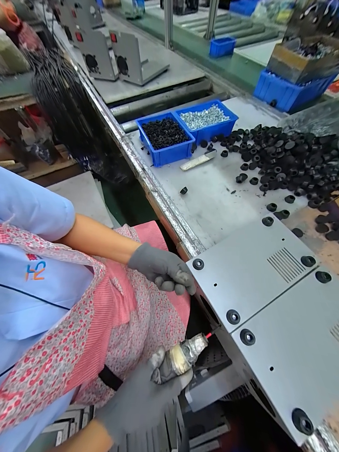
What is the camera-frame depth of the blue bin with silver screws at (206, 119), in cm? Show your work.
Opposite edges: (190, 131), (237, 116)
Real span parallel to the image plane ≈ 19.1 cm
Span in the image = √((237 − 190)² + (131 − 116)²) = 49 px
Focal length ≈ 150 px
Distance = focal length × real span ÷ span in the image = 150 × 19.1 ÷ 49 = 58.5 cm
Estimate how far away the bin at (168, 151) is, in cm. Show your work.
Opposite edges: (158, 113), (174, 162)
Real span parallel to the image plane ≈ 18.4 cm
Span in the image = √((174 − 158)² + (162 − 113)²) = 52 px
Distance = focal length × real span ÷ span in the image = 150 × 18.4 ÷ 52 = 53.1 cm
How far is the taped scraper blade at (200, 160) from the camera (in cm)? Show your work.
Opposite edges: (180, 168), (216, 153)
Real span parallel to the image plane ≈ 13.5 cm
Span in the image = √((216 − 180)² + (168 − 153)²) = 39 px
Distance = focal length × real span ÷ span in the image = 150 × 13.5 ÷ 39 = 51.9 cm
